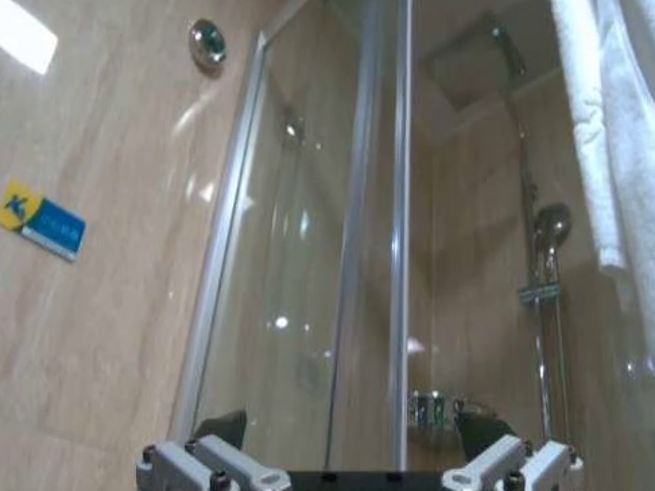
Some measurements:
**Question:** Let me check the distance from the surface at column 348, row 104 to the surface at column 200, row 398. Round it.
**Answer:** 50cm

**Question:** Where along the depth axis is the surface at column 18, row 368, counting from the camera? Round it.
**Answer:** 67cm

**Question:** Along the viewing direction, how far away is the surface at column 143, row 228? Round it.
**Answer:** 87cm

**Question:** closest to cam between the surface at column 541, row 428 and the surface at column 348, row 104?
**Answer:** the surface at column 348, row 104

**Question:** what's the real distance the surface at column 45, row 80 to the surface at column 18, row 368
Round it.
**Answer:** 39cm

**Question:** dist the surface at column 328, row 320 to the surface at column 541, row 428? Round it.
**Answer:** 88cm

**Question:** Which one is deeper in the image, the surface at column 328, row 320 or the surface at column 200, row 398?
**Answer:** the surface at column 200, row 398

**Question:** Say the depth of the surface at column 45, row 80. Round it.
**Answer:** 79cm

